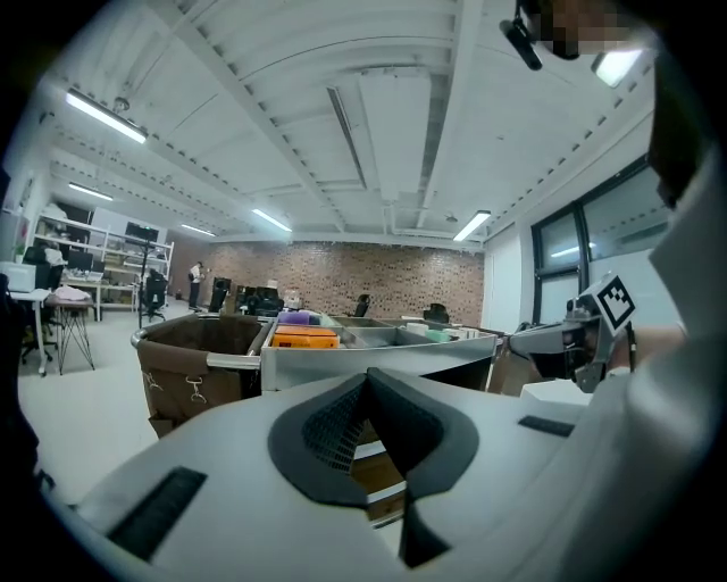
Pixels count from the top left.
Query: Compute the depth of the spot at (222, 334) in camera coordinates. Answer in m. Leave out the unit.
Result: 0.54
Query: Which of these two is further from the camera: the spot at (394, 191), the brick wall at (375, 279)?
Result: brick wall at (375, 279)
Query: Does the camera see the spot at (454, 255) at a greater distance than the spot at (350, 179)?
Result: yes
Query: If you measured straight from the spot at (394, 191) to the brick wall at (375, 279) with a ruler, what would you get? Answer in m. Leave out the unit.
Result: 2.12
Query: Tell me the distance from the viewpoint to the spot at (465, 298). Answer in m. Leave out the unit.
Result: 3.59
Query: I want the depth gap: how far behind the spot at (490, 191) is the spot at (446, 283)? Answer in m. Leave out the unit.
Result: 1.61
